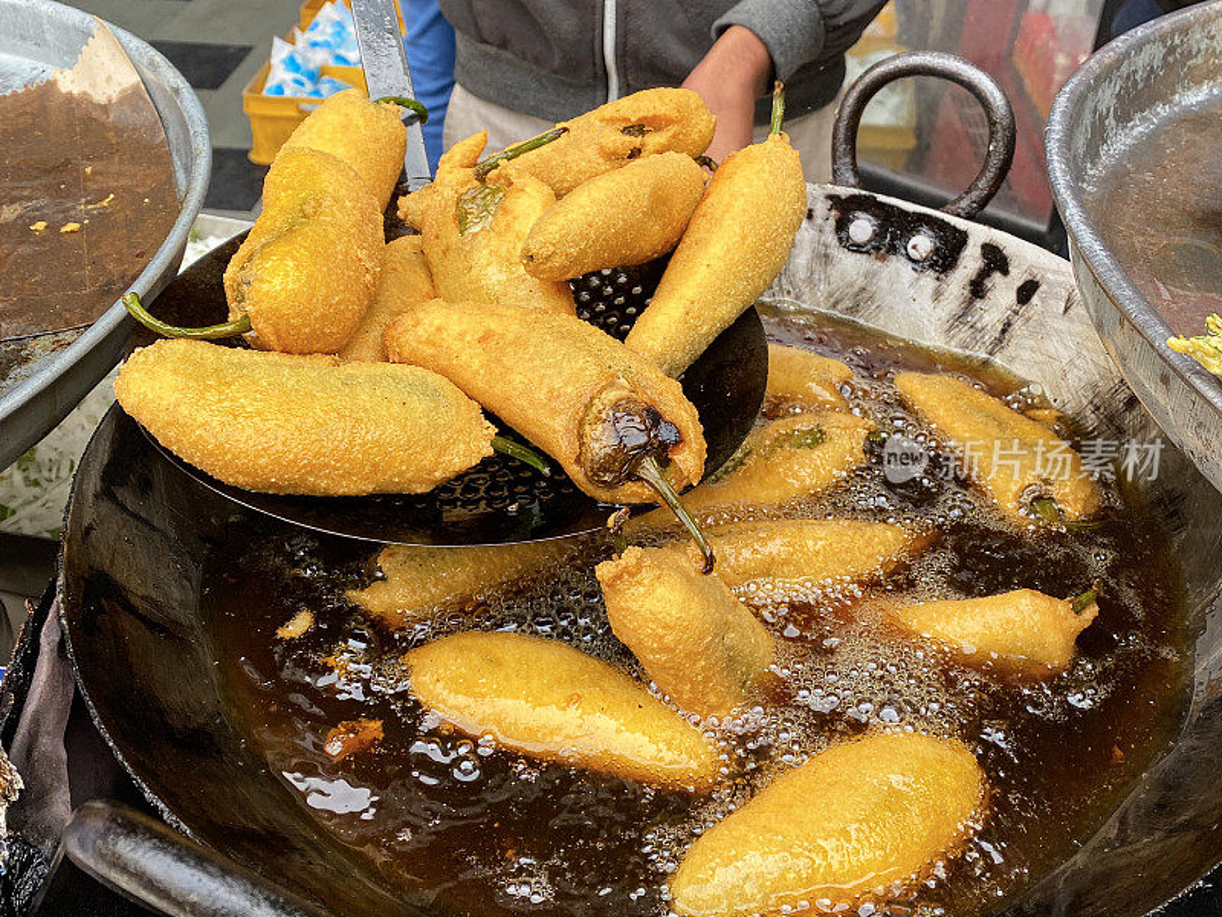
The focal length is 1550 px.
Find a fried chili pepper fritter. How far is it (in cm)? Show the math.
Pixel: (301, 417)
Opposite edges: (115, 393), (491, 445)
Apparent span = sqrt((491 - 115)**2 + (445 - 393)**2) = 380 px
True span ~ 14.9 cm
Depth = focal length * true span / apparent span = 1550 * 14.9 / 380 = 60.8 cm
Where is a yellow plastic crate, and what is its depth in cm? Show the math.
Pixel: (281, 110)
Opposite edges: (251, 132), (359, 68)
Apparent span = sqrt((359 - 251)**2 + (132 - 68)**2) = 126 px
True span ~ 10.7 cm
Depth = focal length * true span / apparent span = 1550 * 10.7 / 126 = 131.6 cm
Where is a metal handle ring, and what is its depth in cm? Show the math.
Pixel: (946, 72)
Opposite edges: (840, 103), (1013, 141)
Apparent span = sqrt((1013 - 840)**2 + (141 - 103)**2) = 177 px
True span ~ 8.9 cm
Depth = focal length * true span / apparent span = 1550 * 8.9 / 177 = 77.9 cm
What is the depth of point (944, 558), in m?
0.692
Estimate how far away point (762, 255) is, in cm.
68.6
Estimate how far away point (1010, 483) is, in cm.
71.8
